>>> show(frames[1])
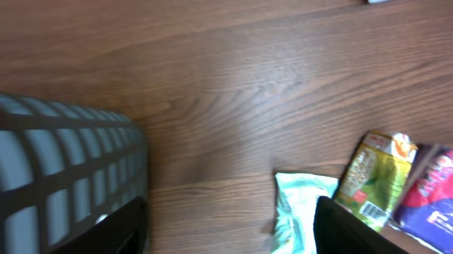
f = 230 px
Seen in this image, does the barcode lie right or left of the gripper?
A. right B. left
A
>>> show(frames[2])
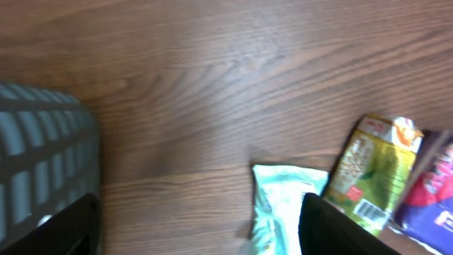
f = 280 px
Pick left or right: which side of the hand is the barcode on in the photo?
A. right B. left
A
